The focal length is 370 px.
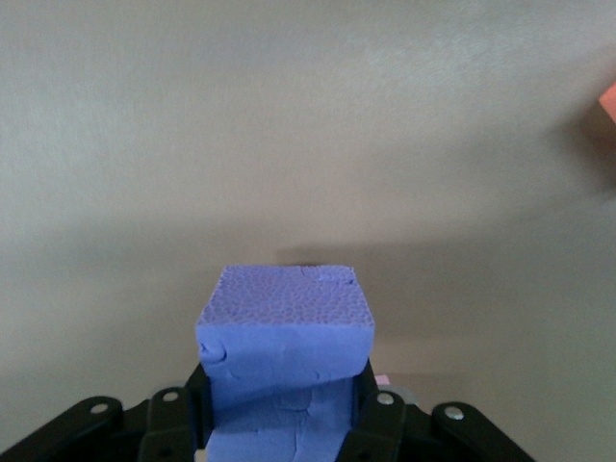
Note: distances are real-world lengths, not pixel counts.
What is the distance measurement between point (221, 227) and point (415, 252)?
0.115 m

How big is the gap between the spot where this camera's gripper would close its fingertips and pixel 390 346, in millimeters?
97

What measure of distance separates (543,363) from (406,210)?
0.146m

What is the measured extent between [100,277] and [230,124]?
117mm

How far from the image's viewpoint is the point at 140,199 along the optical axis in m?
0.207

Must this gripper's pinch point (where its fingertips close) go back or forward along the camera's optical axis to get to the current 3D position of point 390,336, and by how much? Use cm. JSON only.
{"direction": "forward", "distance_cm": 7.3}

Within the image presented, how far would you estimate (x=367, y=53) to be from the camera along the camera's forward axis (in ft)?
0.643

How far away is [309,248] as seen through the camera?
22.0 cm

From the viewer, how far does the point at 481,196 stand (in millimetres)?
219

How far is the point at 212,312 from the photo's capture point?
125mm

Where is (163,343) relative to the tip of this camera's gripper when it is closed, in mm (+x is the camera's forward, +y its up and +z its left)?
(65, -4, 81)

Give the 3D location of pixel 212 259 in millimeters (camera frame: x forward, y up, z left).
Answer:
(218, -14, 58)

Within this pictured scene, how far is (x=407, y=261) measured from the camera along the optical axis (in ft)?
0.742

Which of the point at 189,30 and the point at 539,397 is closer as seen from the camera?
the point at 189,30

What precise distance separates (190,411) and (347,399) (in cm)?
5.2

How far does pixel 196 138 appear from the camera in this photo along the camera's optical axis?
20.1 centimetres

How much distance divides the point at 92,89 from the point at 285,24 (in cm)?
10.5

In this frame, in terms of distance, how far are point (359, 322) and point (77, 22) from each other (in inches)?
7.81

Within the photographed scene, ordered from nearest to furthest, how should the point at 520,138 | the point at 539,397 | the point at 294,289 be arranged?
1. the point at 294,289
2. the point at 520,138
3. the point at 539,397

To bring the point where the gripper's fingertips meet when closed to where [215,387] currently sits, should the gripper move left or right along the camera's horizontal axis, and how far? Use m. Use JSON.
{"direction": "left", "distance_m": 0.022}

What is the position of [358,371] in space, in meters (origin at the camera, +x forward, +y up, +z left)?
(0.131, -0.048, -0.017)

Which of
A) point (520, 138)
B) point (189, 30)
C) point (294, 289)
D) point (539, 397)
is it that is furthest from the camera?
point (539, 397)

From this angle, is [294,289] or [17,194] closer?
[294,289]

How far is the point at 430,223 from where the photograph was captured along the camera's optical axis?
0.726 feet

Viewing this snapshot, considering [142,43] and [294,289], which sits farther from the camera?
[142,43]

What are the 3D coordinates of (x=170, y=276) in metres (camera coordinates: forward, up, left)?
(0.219, -0.024, 0.082)

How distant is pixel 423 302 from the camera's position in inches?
9.18
